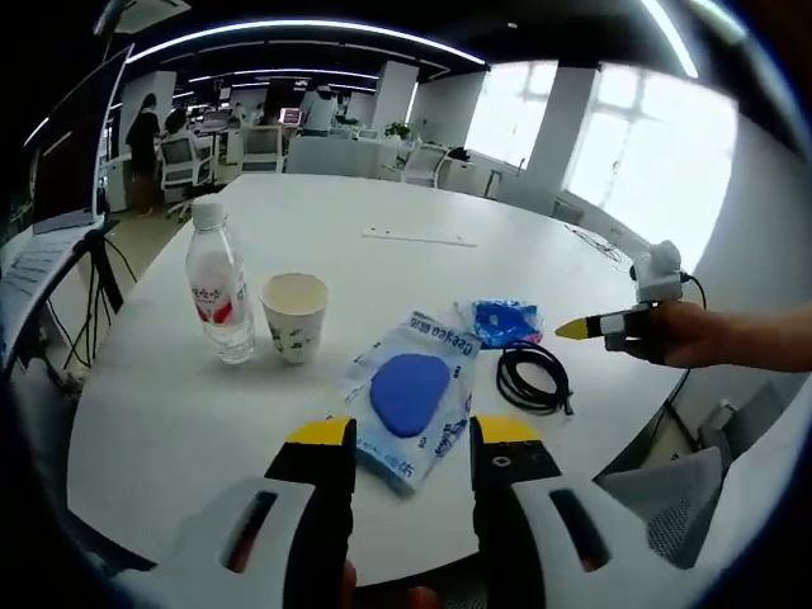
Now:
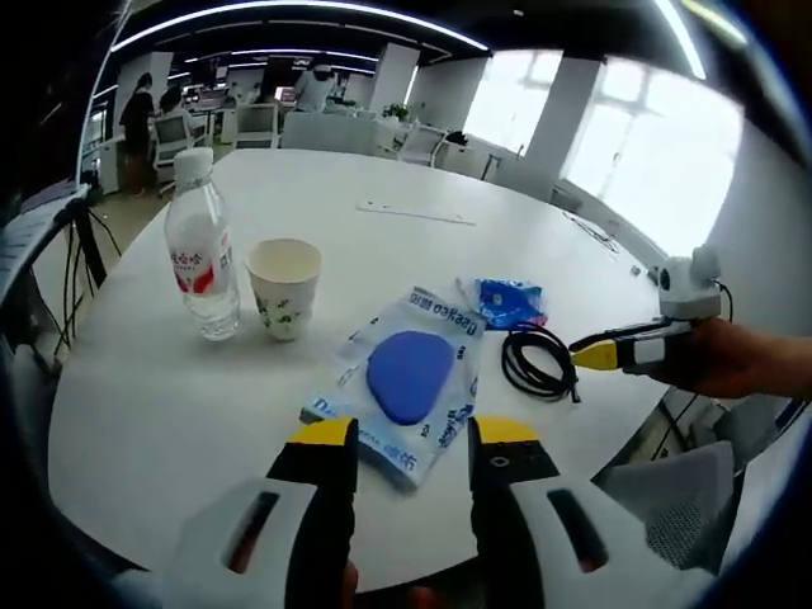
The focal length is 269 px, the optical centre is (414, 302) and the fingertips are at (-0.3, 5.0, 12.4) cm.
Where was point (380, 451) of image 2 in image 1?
[381, 460]
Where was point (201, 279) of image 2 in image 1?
[220, 311]
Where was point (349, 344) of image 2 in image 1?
[354, 366]
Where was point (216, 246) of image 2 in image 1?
[233, 283]
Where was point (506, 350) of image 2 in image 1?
[501, 368]
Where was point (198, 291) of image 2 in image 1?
[218, 321]
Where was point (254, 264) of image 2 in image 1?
[267, 298]
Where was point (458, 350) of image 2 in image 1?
[454, 370]
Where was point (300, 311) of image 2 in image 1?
[310, 338]
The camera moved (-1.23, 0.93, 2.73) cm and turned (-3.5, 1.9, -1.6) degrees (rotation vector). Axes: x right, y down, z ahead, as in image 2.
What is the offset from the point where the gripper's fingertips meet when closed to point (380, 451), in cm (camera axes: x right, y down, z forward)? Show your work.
Match in image 1: (381, 460)
Lens distortion: too large to triangulate
Depth ≈ 16.8 cm
Right of the camera ≈ -2.4 cm
Down from the camera ≈ 10.5 cm
Offset = (right, down, depth) - fingertips = (-2.4, 10.5, 16.8) - (-0.3, 5.0, 12.4) = (-2.1, 5.5, 4.4) cm
Between the fingers? no
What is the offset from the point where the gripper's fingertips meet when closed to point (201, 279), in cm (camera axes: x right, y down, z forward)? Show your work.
Match in image 1: (220, 311)
Lens distortion: too large to triangulate
Depth ≈ 16.0 cm
Right of the camera ≈ -16.6 cm
Down from the camera ≈ -1.8 cm
Offset = (right, down, depth) - fingertips = (-16.6, -1.8, 16.0) - (-0.3, 5.0, 12.4) = (-16.3, -6.8, 3.6) cm
Between the fingers? no
